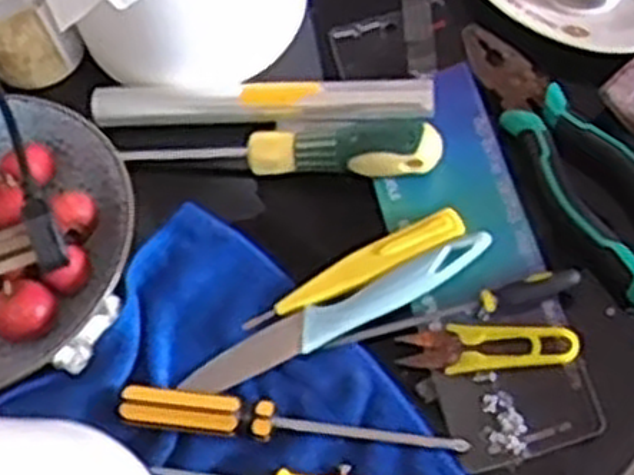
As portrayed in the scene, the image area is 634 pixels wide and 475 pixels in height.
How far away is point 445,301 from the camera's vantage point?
0.543 metres

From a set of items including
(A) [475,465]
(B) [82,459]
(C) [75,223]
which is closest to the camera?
(B) [82,459]

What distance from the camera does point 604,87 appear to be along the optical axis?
0.586 metres

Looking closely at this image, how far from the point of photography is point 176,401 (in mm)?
521

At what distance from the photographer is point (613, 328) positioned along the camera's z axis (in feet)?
1.734

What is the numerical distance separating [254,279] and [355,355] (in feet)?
0.231

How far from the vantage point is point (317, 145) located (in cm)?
57.1

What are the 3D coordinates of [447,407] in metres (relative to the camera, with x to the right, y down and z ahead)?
(0.066, 0.085, 0.521)

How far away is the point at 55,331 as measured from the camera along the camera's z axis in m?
0.557

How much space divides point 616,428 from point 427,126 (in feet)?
0.621

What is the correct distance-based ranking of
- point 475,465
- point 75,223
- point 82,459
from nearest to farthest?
point 82,459
point 475,465
point 75,223

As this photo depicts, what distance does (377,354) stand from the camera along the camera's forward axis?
0.539 meters

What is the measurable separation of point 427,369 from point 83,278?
188 mm

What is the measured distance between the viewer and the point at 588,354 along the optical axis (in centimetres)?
51.8

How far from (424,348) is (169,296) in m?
0.140

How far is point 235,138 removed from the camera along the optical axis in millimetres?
597

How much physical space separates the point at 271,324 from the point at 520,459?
146 millimetres

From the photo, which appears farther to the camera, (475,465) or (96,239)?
(96,239)

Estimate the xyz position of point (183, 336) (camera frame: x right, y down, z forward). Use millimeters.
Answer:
(-69, 52, 551)

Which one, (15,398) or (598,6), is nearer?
(15,398)

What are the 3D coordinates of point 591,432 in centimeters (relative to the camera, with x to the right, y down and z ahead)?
(13.6, 9.6, 50.4)

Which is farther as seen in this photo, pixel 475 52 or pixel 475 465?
pixel 475 52

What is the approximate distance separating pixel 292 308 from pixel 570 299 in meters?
0.148
